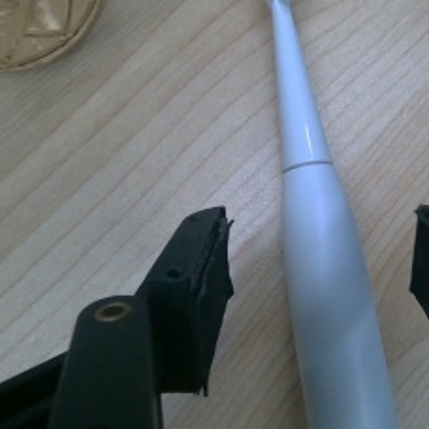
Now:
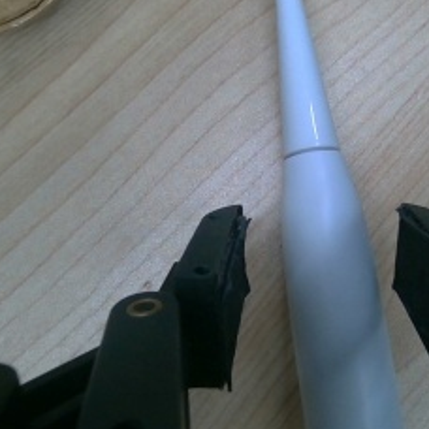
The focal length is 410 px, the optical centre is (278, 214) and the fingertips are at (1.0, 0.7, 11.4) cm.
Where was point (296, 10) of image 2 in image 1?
[291, 41]
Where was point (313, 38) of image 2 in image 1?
[307, 65]
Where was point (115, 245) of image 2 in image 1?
[133, 253]
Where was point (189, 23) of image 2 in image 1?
[197, 55]
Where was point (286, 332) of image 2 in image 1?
[288, 329]
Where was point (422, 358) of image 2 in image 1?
[414, 352]
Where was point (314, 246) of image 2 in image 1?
[311, 251]
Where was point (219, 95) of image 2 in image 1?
[225, 117]
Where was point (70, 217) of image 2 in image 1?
[93, 228]
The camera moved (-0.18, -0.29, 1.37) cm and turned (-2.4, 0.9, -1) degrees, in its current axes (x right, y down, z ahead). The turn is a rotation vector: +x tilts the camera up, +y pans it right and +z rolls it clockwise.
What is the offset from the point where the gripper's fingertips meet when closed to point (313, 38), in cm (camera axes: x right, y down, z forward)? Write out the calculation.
Same point in image 1: (307, 65)
Lens distortion: small
Corrected for the turn = (307, 65) rotated by (2.4, -0.9, 1) degrees = (304, 46)
Parallax in x = 304 - 313 = -9 px, too small to triangulate
Depth ≈ 13.0 cm
Right of the camera = (x - centre x) · depth / focal length = (313 - 278) · 13.0 / 410 = 1.1 cm
Down from the camera = (y - centre y) · depth / focal length = (38 - 214) · 13.0 / 410 = -5.6 cm
Offset = (right, down, depth) - fingertips = (1.1, -5.6, 13.0) - (1.0, 0.7, 11.4) = (0.1, -6.3, 1.6) cm
Between the fingers? no
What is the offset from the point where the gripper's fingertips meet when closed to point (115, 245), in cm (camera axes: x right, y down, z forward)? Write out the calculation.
Same point in image 1: (133, 253)
Lens distortion: small
Corrected for the turn = (133, 253) rotated by (2.4, -0.9, 1) degrees = (126, 233)
Parallax in y = 233 - 245 = -12 px
Pixels from centre = 233 - 214 = 19 px
Depth = (focal length · move down - pixels from centre · move ahead) / parallax = (410 · (-0.29) - 19 · 1.37) / (-12) = (-118.9 - 26.03) / (-12) = -144.93 / (-12) = 12.1 cm
Right of the camera = (x - centre x) · depth / focal length = (115 - 278) · 12.1 / 410 = -4.8 cm
Down from the camera = (y - centre y) · depth / focal length = (245 - 214) · 12.1 / 410 = 0.9 cm
Offset = (right, down, depth) - fingertips = (-4.8, 0.9, 12.1) - (1.0, 0.7, 11.4) = (-5.8, 0.2, 0.7) cm
Between the fingers? no
